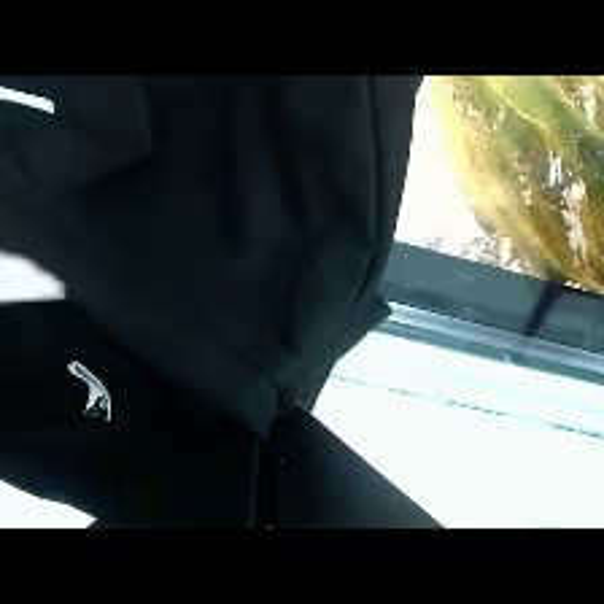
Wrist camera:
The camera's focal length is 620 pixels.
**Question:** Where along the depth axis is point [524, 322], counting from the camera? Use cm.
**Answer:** ~41.1 cm

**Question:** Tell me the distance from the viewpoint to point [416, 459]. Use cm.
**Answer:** ~45.9 cm

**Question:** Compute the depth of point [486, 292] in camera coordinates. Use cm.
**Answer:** ~40.3 cm

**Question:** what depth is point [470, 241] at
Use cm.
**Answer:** ~38.7 cm

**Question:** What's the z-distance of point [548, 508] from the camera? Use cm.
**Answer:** ~47.9 cm

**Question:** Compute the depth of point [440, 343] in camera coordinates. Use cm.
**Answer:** ~41.8 cm

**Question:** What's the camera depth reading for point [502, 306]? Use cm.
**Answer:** ~40.7 cm

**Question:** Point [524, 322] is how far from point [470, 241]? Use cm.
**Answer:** ~7.1 cm

